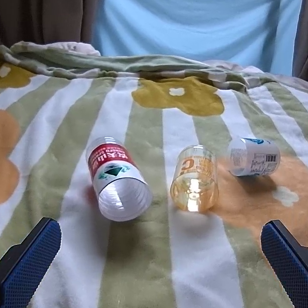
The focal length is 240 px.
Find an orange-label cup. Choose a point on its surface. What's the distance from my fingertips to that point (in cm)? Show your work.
Where the fingertips would meet: at (161, 215), depth ≈ 13.1 cm
Orange-label cup: at (195, 177), depth ≈ 29.1 cm
Ahead = object depth - fingertip depth = 29.1 - 13.1 = 16.0 cm
Right of the fingertips ≈ 4.1 cm
Down from the fingertips ≈ -0.5 cm
Distance = sqrt(ahead^2 + right^2 + down^2) = sqrt(16.0^2 + 4.1^2 + (-0.5)^2) = 16.5 cm
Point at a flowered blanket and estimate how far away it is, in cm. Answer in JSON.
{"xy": [162, 303], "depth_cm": 18.4}
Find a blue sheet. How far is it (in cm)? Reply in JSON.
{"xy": [193, 9], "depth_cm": 103.2}
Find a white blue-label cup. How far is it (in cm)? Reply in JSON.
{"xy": [255, 156], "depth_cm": 34.4}
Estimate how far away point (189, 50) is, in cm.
114.2
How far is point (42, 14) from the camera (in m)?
0.798
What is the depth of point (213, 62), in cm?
95.7
